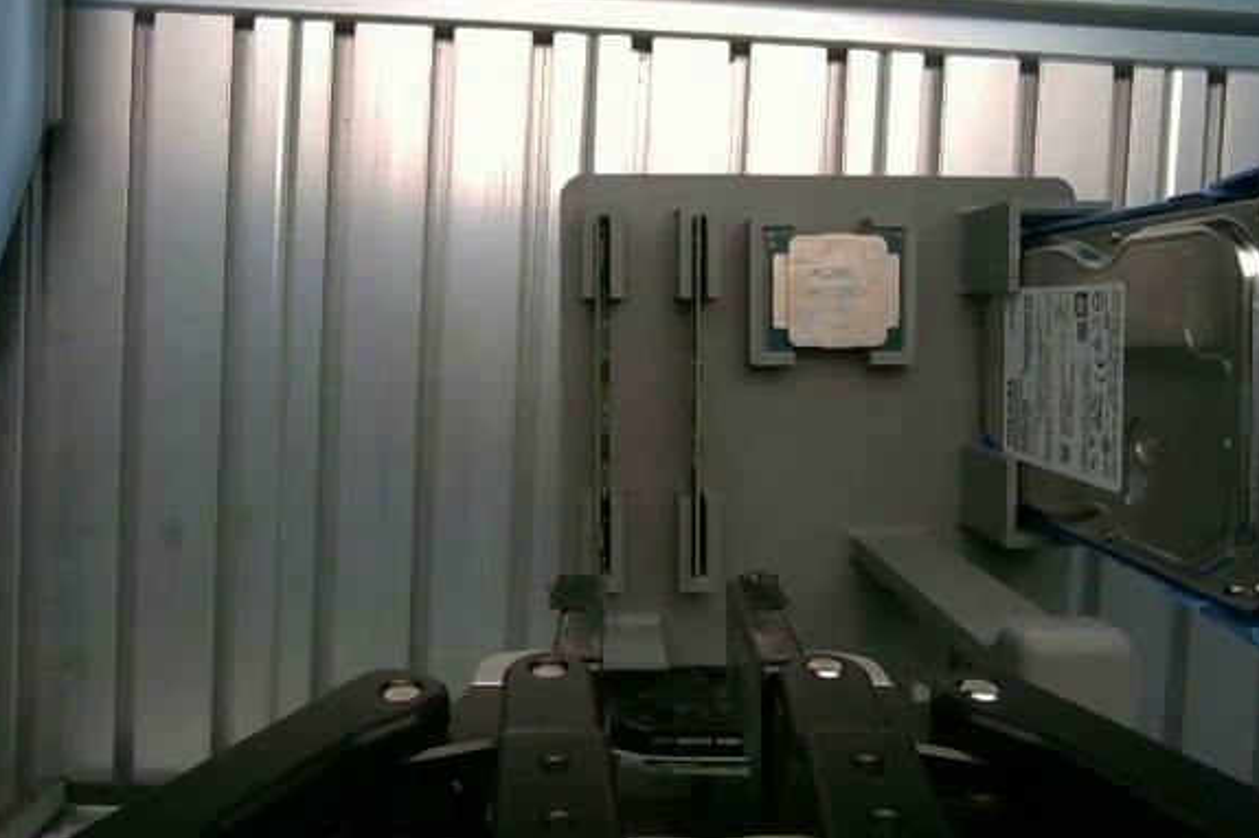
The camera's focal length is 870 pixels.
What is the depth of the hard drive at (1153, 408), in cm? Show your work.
True size ~ 10.1 cm
Edge pixels: (1151, 210), (1156, 572)
Size in pixels = sqrt((1156 - 1151)**2 + (572 - 210)**2) = 362 px
Depth = focal length * true size / size in pixels = 870 * 10.1 / 362 = 24.3 cm
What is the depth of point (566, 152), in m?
0.348
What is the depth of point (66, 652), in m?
0.348
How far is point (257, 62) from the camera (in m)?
0.343
